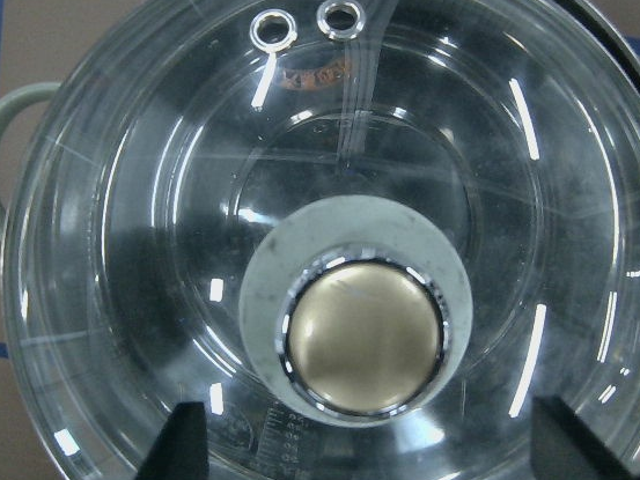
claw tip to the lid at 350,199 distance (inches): 2.5
